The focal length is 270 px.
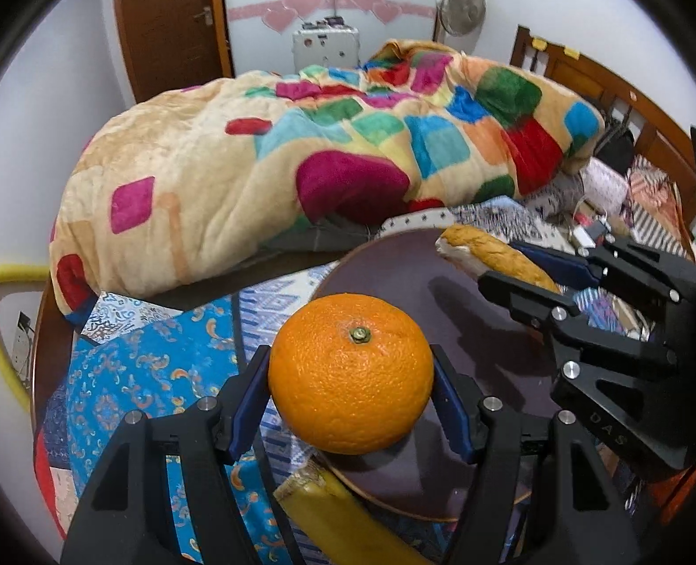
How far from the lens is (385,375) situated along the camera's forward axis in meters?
0.08

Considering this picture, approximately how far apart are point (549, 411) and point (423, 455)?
0.288 ft

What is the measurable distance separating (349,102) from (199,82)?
2.09 m

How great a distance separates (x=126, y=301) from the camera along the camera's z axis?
0.25m

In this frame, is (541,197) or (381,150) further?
(541,197)

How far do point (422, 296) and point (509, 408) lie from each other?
0.375ft

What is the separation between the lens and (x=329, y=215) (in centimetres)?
33.4

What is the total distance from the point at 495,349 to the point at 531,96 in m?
0.56

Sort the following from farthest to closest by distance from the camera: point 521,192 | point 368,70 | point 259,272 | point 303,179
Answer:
point 368,70, point 521,192, point 259,272, point 303,179

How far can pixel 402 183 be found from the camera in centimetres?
34.2

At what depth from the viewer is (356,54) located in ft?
3.57

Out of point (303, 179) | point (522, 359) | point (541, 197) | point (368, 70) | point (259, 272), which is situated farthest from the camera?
point (368, 70)

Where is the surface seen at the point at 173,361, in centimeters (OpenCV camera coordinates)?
(-12.4, 5.6, 15.9)

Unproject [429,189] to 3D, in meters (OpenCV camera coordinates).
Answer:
(0.127, -0.145, 0.393)

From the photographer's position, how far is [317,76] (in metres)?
0.66

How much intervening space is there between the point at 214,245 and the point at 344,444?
301 millimetres

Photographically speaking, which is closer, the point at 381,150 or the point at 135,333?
the point at 135,333

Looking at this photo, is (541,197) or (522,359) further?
(541,197)

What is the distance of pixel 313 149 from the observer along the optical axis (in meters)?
0.30

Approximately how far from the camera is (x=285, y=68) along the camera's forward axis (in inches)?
51.89

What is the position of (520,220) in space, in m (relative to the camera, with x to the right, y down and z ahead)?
(0.169, -0.060, 0.222)

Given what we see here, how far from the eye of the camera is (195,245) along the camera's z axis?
0.31 metres

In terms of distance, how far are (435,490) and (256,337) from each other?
0.14 m
